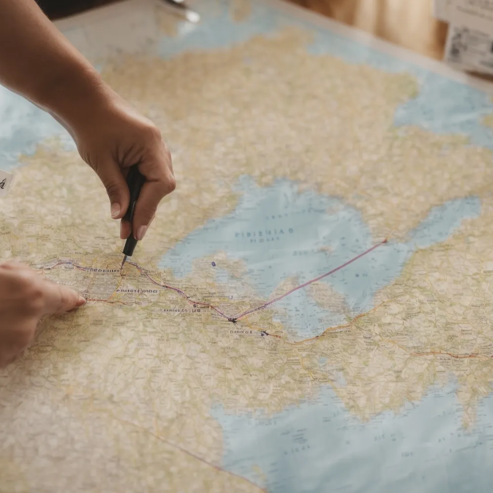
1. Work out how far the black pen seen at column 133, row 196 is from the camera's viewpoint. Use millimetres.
approximately 807 millimetres
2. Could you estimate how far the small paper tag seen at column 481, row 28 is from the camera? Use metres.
approximately 0.975 metres
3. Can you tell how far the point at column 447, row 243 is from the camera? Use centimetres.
approximately 85.2 centimetres
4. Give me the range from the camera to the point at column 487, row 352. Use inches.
approximately 30.8 inches
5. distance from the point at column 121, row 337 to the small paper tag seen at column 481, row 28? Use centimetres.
approximately 47.4 centimetres
